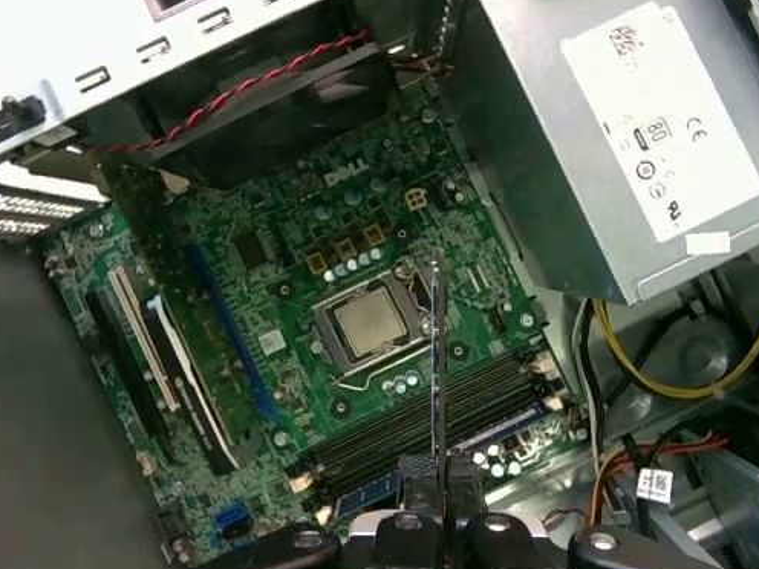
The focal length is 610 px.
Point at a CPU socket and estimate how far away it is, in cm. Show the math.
Pixel: (369, 325)
Opposite edges: (359, 283), (395, 361)
Apparent size = √((395 − 359)² + (361 − 283)²) = 86 px
Real size ≈ 4.9 cm
Depth = focal length × real size ÷ apparent size = 610 × 4.9 ÷ 86 = 34.8 cm
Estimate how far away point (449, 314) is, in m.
0.350
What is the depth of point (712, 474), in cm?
33.1
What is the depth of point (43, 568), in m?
0.252
